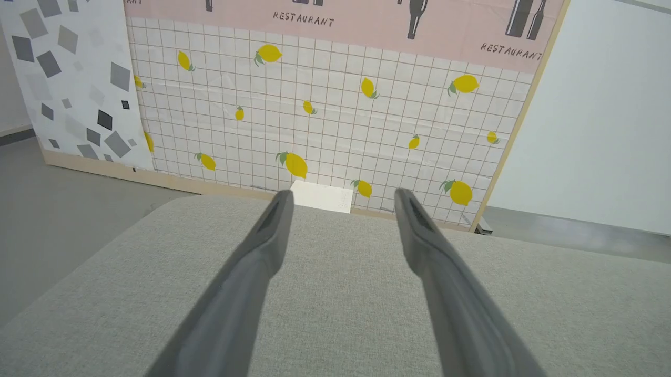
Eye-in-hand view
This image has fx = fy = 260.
Q1. Q: distance between the spot at (319, 107) and the tall wall board at (335, 104)? Give it in inches. Leave out the unit.
A1. 2

Q2. Is it the spot at (374, 274) or the tall wall board at (335, 104) that's closer to the camera?
A2. spot at (374, 274)

Q3. What is the distance between the camera and the spot at (551, 103)? Give it in inches. Leave out the unit.
A3. 36

